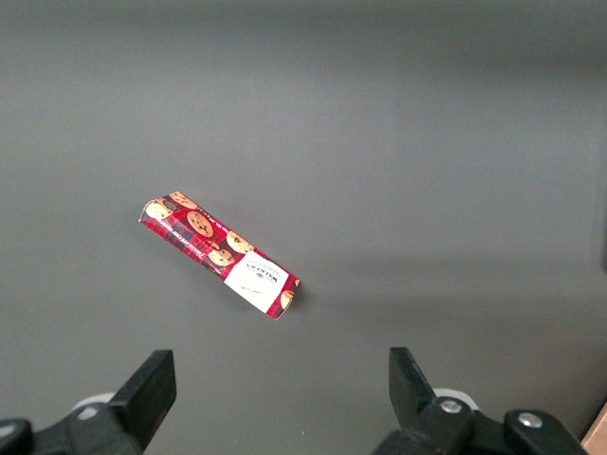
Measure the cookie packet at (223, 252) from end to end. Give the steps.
Actual span ≈ 23.3 cm
Opposite edges: (152, 200), (290, 302)
Span in pixels = √((290 - 152)² + (302 - 200)²) = 172 px
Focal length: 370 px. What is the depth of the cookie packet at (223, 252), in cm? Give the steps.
Distance from the camera = focal length · actual span / span in pixels = 370 · 23.3 / 172 = 50.1 cm
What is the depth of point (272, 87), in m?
0.52
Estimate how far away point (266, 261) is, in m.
0.53
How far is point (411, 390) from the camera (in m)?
0.11
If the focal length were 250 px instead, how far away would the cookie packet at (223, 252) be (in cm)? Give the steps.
Distance from the camera = focal length · actual span / span in pixels = 250 · 23.3 / 172 = 33.9 cm
